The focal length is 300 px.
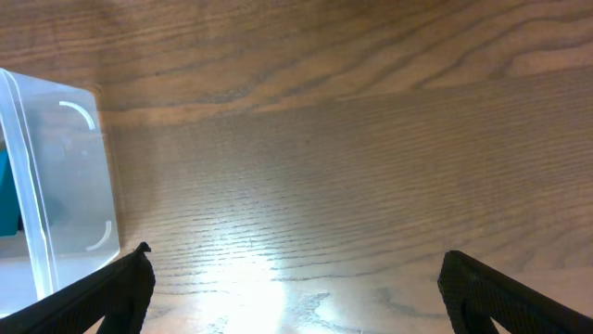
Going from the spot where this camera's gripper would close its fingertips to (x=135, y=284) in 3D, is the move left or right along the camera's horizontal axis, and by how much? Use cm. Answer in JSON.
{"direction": "left", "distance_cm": 4.5}

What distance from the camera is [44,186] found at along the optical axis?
0.293 meters

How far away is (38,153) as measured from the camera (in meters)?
0.285

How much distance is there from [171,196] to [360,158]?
0.183 metres

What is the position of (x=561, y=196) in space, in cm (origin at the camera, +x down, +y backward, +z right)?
(2.7, -26.5, 23.9)

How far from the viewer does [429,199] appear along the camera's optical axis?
0.274 meters

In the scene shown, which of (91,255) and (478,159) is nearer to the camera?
(478,159)

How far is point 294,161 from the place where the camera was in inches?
10.91

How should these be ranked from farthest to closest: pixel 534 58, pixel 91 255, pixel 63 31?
pixel 91 255
pixel 63 31
pixel 534 58

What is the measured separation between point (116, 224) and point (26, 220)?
0.107m

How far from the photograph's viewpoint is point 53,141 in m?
0.283

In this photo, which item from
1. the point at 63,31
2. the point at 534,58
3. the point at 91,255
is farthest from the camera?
the point at 91,255

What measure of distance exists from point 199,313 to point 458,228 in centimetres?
26.6

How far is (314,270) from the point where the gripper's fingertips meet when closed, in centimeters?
20.8

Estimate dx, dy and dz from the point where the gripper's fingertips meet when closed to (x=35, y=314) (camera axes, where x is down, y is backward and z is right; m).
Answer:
(-0.006, 0.037, -0.050)

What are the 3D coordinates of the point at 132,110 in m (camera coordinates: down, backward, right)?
(-0.051, -0.280, -0.152)

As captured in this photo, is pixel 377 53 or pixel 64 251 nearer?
pixel 377 53

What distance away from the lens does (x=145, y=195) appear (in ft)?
0.956

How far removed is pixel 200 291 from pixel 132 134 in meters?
0.168

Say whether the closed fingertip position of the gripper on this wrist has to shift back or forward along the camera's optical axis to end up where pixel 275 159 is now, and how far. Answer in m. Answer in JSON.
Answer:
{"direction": "forward", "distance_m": 0.183}

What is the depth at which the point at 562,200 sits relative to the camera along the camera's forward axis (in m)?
0.266

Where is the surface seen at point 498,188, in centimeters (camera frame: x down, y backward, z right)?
(2.1, -26.8, 18.4)

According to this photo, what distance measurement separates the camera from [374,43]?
258 millimetres

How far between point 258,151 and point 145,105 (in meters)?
0.115

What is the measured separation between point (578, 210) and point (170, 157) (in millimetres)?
375

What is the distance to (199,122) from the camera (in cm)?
27.8

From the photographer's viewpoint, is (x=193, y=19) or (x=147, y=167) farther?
(x=147, y=167)
